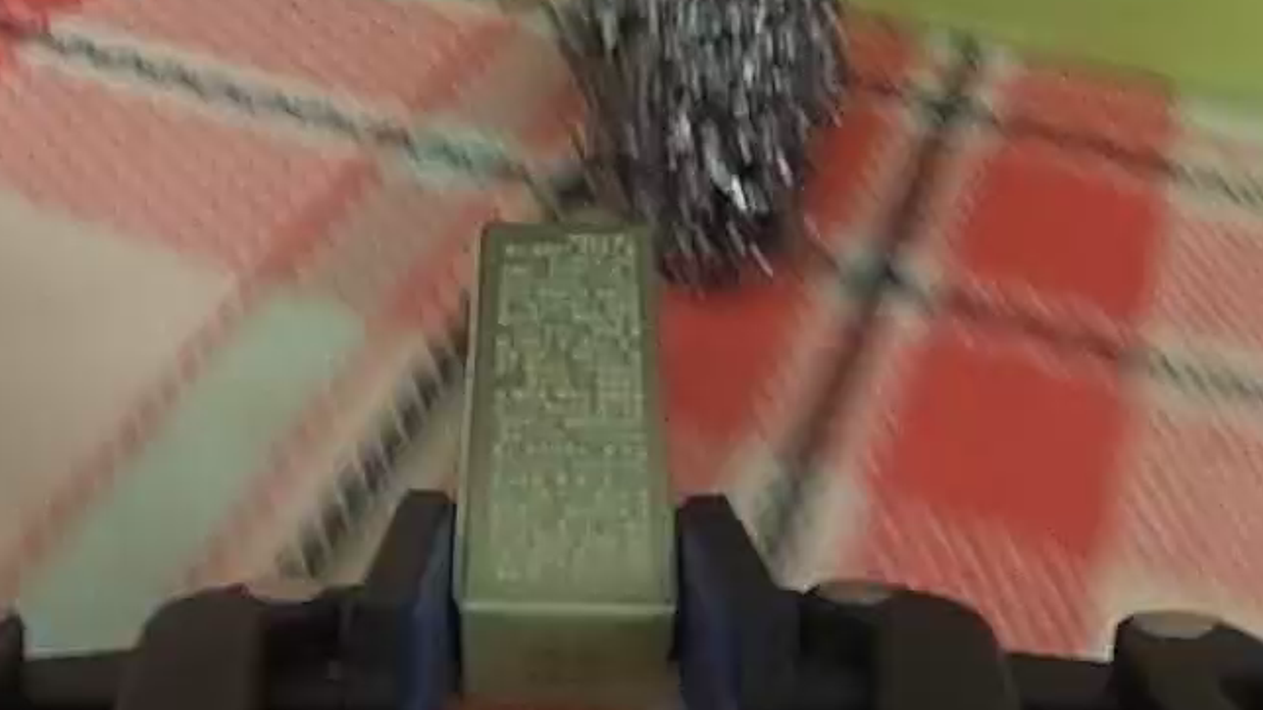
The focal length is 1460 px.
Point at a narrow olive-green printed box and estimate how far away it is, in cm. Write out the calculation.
Pixel: (565, 436)
Endpoints: (461, 460), (667, 460)
Apparent size = 667 - 461 = 206 px
Physical size: about 1.8 cm
Depth = focal length * physical size / apparent size = 1460 * 1.8 / 206 = 12.8 cm
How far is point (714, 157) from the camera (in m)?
0.202
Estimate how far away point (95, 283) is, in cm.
21.2
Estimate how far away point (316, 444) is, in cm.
18.7
